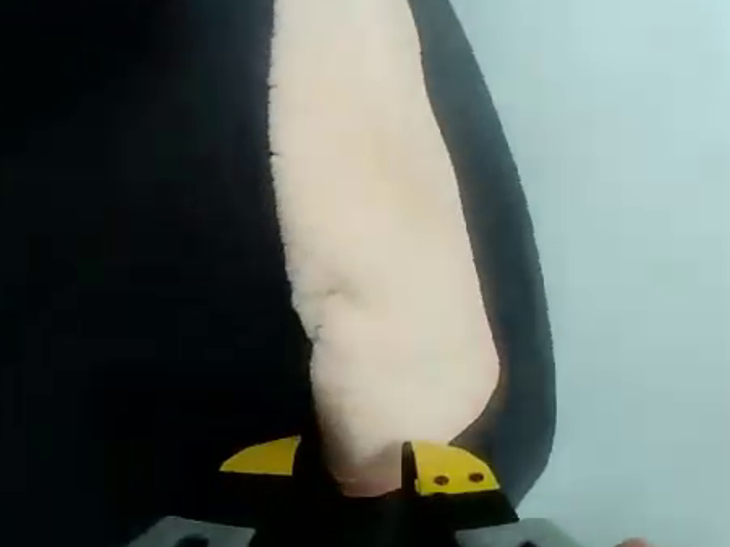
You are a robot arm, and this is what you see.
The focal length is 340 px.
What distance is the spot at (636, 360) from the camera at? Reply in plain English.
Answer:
Along the camera's viewing axis, the spot at (636, 360) is 346 mm out.
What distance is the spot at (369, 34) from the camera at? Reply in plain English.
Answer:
Along the camera's viewing axis, the spot at (369, 34) is 232 mm out.
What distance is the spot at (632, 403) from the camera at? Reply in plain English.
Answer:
Along the camera's viewing axis, the spot at (632, 403) is 336 mm out.
